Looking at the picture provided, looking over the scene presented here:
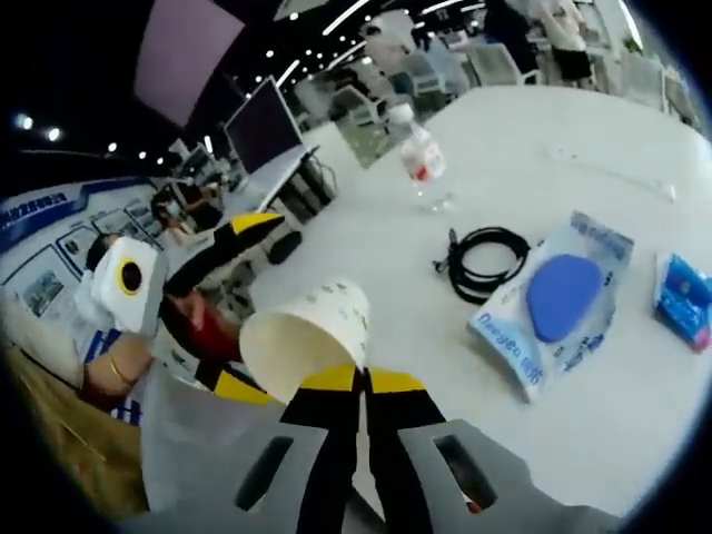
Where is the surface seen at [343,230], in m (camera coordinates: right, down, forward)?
(-0.036, -0.063, 0.475)

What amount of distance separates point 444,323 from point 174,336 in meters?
0.264

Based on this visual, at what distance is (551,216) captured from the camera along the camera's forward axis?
237 millimetres

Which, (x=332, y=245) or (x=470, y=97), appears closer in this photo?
(x=332, y=245)

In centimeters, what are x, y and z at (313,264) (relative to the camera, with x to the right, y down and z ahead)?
(-9.3, 0.4, 45.3)

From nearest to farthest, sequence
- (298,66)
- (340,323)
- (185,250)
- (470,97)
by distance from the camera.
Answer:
1. (340,323)
2. (185,250)
3. (470,97)
4. (298,66)

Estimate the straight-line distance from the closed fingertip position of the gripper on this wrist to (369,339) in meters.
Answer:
0.155

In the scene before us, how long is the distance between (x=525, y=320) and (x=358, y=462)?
220mm

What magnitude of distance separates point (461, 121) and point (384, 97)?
2138 mm

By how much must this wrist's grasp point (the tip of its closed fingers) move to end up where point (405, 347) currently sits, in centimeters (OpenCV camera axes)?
(3.8, 4.0, 12.0)

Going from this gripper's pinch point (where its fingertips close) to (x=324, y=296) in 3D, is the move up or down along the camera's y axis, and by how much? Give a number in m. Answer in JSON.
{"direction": "up", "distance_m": 0.035}

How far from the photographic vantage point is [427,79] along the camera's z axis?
6.441 feet

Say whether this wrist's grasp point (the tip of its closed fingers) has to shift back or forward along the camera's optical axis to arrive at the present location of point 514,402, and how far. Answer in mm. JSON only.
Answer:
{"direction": "forward", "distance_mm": 21}

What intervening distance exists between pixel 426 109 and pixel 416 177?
2.755 meters

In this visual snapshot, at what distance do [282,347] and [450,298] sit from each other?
7.90 inches

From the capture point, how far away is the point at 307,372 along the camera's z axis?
0.400ft

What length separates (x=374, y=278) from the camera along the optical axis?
1.126ft

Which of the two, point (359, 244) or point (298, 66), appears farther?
point (298, 66)

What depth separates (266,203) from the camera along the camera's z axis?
0.477 metres

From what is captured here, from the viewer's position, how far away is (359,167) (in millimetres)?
2048

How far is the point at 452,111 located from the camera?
0.644 metres

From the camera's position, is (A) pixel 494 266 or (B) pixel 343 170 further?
(B) pixel 343 170

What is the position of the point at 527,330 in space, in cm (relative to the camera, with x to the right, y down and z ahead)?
(15.9, 6.6, 17.6)

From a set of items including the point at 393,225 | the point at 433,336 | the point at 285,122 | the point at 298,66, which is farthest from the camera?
the point at 298,66

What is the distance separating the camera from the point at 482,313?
0.662 ft

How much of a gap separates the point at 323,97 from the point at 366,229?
537.4 centimetres

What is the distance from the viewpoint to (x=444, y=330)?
0.236 metres
